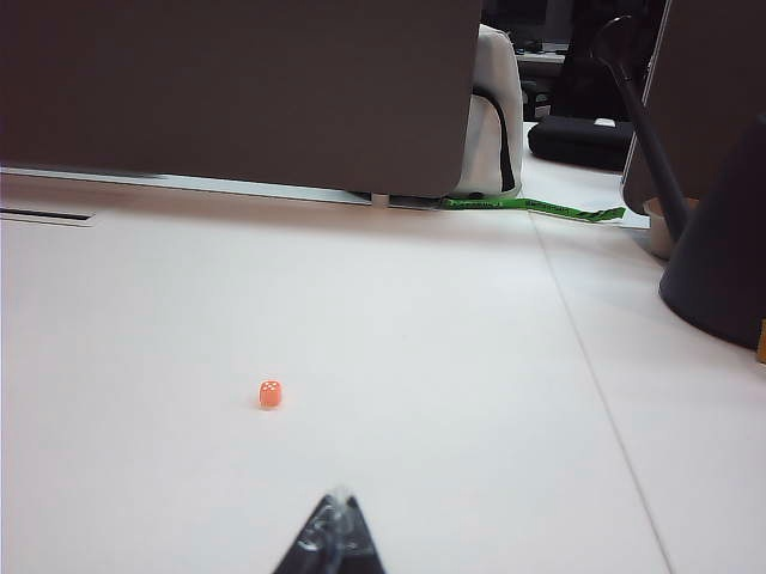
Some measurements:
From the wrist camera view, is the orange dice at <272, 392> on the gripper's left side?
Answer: yes
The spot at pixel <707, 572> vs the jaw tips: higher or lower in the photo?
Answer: lower
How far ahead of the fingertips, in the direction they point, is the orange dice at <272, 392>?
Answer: about 19.9 cm
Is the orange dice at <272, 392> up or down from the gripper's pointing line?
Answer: down
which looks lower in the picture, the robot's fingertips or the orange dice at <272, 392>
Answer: the robot's fingertips
